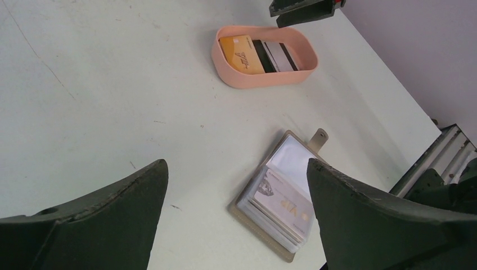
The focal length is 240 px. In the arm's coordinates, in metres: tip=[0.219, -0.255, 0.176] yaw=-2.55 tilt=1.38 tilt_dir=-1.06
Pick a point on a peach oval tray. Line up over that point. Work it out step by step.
Peach oval tray: at (287, 36)
Where the gripper would land: (187, 213)
Offset right in the image ≈ 0.152 m
Offset up in the image ≈ 0.330 m
Image right, in the arm's axes = (cos(yaw), sin(yaw)) = (cos(-2.55), sin(-2.55)) = (-0.830, -0.558)
Image up, in the arm's axes = (-sin(yaw), cos(yaw)) = (0.558, -0.830)
Move = offset right × image right + offset up × image up = 0.152 × (-0.830, -0.558) + 0.330 × (0.558, -0.830) = (0.058, -0.359) m
Target = tip + move = (0.219, -0.255) + (0.058, -0.359) = (0.277, -0.614) m
Distance to move = √(0.058² + (-0.359)²) = 0.364 m
Already lined up (within 0.02 m)? 0.364 ≥ 0.02, so no
